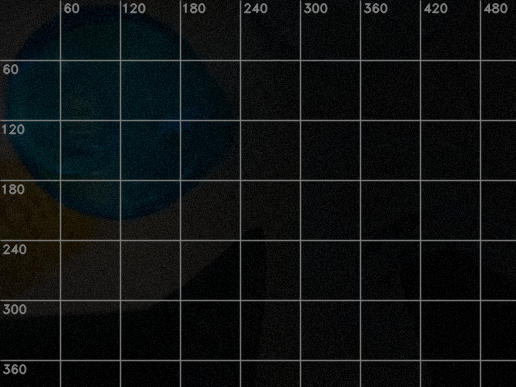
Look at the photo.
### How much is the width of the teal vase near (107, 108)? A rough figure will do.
Approximately 6 cm

